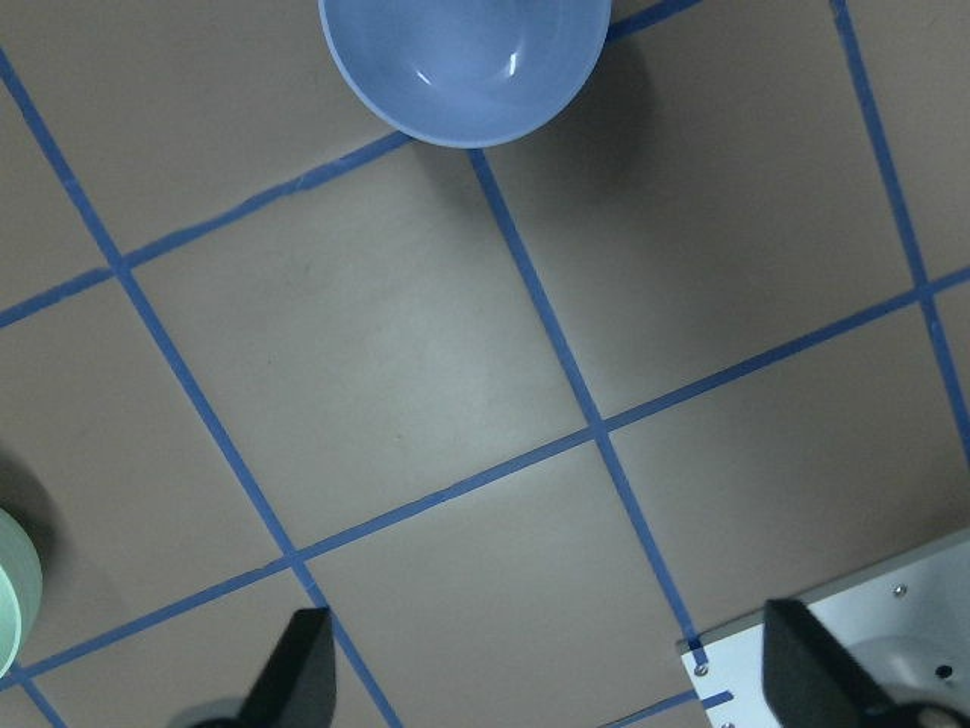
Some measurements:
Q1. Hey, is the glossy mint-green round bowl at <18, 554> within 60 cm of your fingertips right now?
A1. yep

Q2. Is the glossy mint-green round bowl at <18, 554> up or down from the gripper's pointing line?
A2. down

